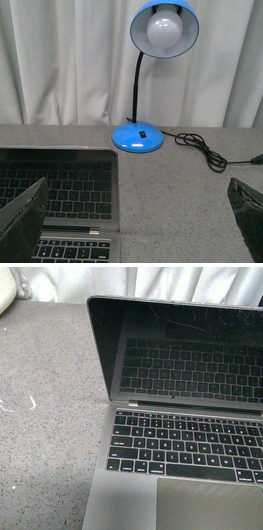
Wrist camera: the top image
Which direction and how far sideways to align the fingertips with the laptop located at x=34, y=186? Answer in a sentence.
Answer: I need to move sideways to line up with the laptop located at x=34, y=186, and the move is 4.1 centimetres to the left.
